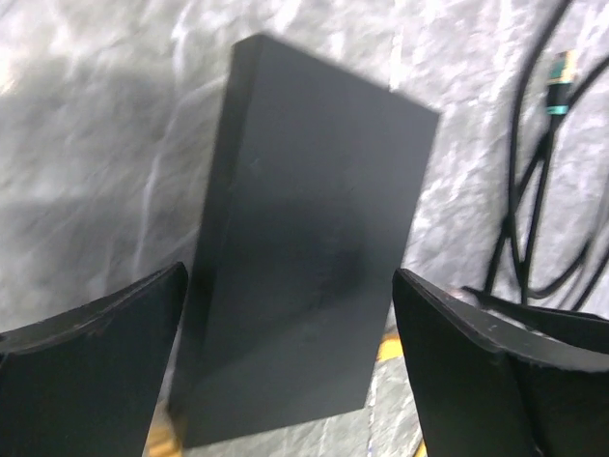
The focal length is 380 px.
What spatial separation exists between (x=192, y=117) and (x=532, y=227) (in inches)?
10.36

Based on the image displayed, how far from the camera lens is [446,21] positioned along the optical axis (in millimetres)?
203

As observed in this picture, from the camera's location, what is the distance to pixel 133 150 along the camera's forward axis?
0.13 metres

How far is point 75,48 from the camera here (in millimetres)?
118

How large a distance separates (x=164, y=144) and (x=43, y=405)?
0.10 meters

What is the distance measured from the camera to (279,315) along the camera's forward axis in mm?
155

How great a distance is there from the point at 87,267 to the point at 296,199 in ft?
0.26

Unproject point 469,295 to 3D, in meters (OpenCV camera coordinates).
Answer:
(0.094, 0.038, 0.215)

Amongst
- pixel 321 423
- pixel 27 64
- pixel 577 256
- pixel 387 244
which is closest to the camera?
pixel 27 64

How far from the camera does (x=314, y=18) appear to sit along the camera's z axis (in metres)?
0.16

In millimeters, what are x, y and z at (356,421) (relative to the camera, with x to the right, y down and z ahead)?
(34, 125, 243)

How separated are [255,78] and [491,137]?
0.618 ft

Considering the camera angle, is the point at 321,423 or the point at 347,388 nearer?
the point at 347,388

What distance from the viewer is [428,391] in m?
0.11

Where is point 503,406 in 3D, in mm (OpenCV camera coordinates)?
(35, 32, 67)

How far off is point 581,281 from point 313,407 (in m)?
0.37

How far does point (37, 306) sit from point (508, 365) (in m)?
0.14

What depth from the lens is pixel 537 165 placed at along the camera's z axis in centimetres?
28.5

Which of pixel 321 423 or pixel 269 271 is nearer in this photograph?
pixel 269 271

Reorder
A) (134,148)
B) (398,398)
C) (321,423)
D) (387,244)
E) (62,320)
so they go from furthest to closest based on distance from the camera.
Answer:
(398,398) → (321,423) → (387,244) → (134,148) → (62,320)

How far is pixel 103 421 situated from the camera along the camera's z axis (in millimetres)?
90

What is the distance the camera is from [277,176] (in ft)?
0.46

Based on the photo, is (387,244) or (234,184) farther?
(387,244)
